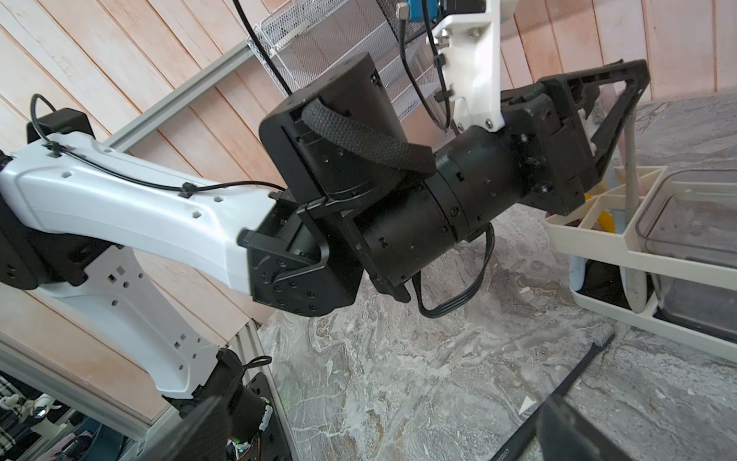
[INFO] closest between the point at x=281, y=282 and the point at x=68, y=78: point at x=281, y=282
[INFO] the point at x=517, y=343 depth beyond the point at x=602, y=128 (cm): 17.5
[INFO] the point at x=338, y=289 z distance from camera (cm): 21.1
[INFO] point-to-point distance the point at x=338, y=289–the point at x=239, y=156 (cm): 62.2
